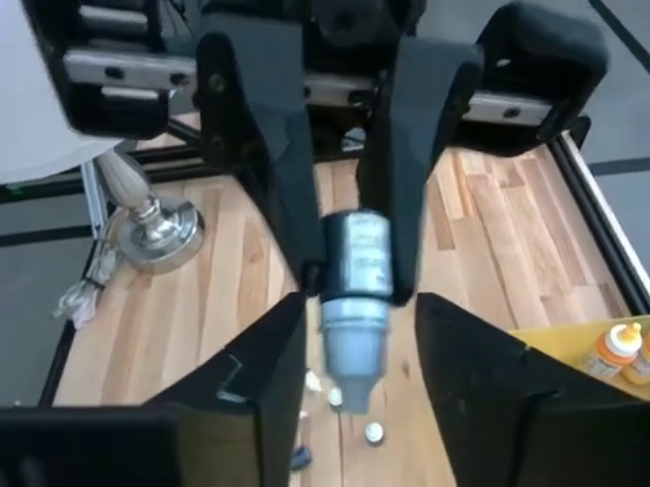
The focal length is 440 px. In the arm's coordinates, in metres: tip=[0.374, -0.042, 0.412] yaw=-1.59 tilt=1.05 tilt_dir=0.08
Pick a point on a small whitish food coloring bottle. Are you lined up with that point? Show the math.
Small whitish food coloring bottle: at (618, 345)
Going straight down, the gripper lands at: (369, 315)
Error right in the image ≈ 0.214 m
Error up in the image ≈ 0.128 m, ignoring height (the point only appears below the landing spot because of the viewpoint)
Image right, in the arm's axes = (cos(yaw), sin(yaw)) = (cos(-1.59), sin(-1.59)) = (-0.019, -1.000)
Image up, in the arm's axes = (-sin(yaw), cos(yaw)) = (1.000, -0.019)
Move = error right × image right + error up × image up = 0.214 × (-0.019, -1.000) + 0.128 × (1.000, -0.019) = (0.124, -0.216) m
New position = tip + move = (0.374, -0.042) + (0.124, -0.216) = (0.498, -0.258) m
Length of the move = √(0.124² + (-0.216)²) = 0.249 m
Lined up (within 0.02 m)? 0.249 ≥ 0.02, so no
